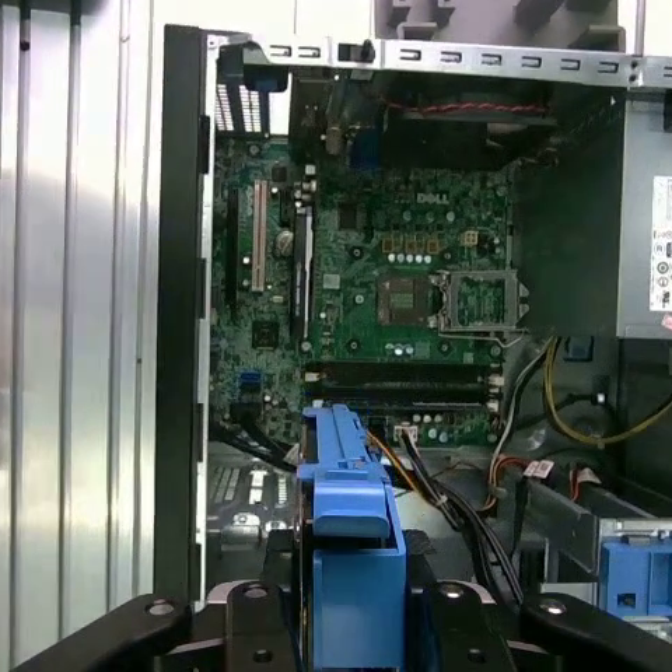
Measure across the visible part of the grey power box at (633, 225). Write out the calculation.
Actual size ≈ 13.5 cm
Edge pixels: (631, 336), (637, 101)
Size in the image = sqrt((637 - 631)^2 + (336 - 101)^2) = 235 px
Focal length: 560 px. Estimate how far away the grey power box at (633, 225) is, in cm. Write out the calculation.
Distance = focal length * actual size / size in the image = 560 * 13.5 / 235 = 32.2 cm
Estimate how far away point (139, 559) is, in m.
0.464
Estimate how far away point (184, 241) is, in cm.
28.6
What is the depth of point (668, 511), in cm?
35.1
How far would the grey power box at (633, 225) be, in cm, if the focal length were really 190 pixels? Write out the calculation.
Distance = focal length * actual size / size in the image = 190 * 13.5 / 235 = 10.9 cm
